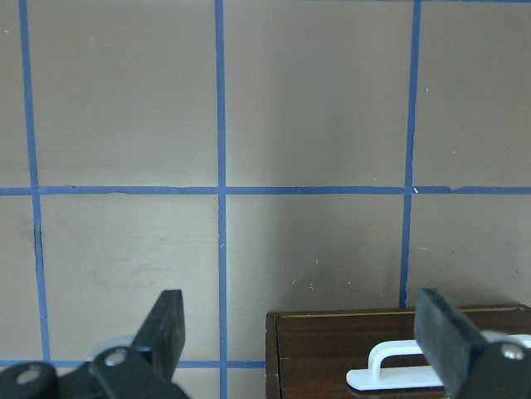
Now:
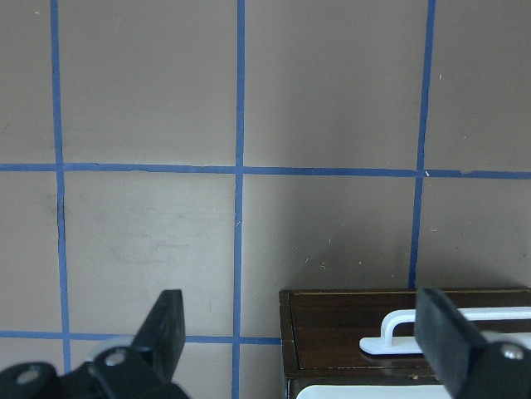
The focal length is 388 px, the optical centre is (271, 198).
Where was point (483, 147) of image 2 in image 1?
[473, 162]
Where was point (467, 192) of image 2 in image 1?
[457, 208]
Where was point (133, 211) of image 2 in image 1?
[113, 235]
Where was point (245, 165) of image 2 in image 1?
[227, 185]
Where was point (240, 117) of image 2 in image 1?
[221, 136]
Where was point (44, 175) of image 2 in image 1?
[19, 200]
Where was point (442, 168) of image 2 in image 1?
[431, 184]
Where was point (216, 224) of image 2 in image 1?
[200, 246]
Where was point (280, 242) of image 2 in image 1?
[266, 263]
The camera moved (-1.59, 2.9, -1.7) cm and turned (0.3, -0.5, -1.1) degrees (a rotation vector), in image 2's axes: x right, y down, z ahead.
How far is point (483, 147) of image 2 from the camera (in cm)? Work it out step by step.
Match in image 1: (473, 162)
Lens distortion: small
Corrected for the turn = (473, 162) rotated by (-0.3, 0.5, 1.1) degrees = (478, 168)
Parallax in y = 168 − 147 = 21 px
Pixels from centre = 168 − 198 = -30 px
Depth = (focal length × move down − pixels from centre × move ahead) ÷ parallax = (388 × 2.9 − (-30) × (-1.7)) ÷ 21 = (1125.2 − 51) ÷ 21 = 1074.2 ÷ 21 = 51.2 cm
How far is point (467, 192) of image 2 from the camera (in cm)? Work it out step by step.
Match in image 1: (457, 208)
Lens distortion: small
Corrected for the turn = (457, 208) rotated by (-0.3, 0.5, 1.1) degrees = (461, 214)
Parallax in y = 214 − 192 = 22 px
Pixels from centre = 214 − 198 = 16 px
Depth = (focal length × move down − pixels from centre × move ahead) ÷ parallax = (388 × 2.9 − 16 × (-1.7)) ÷ 22 = (1125.2 − (-27.2)) ÷ 22 = 1152.4 ÷ 22 = 52.4 cm
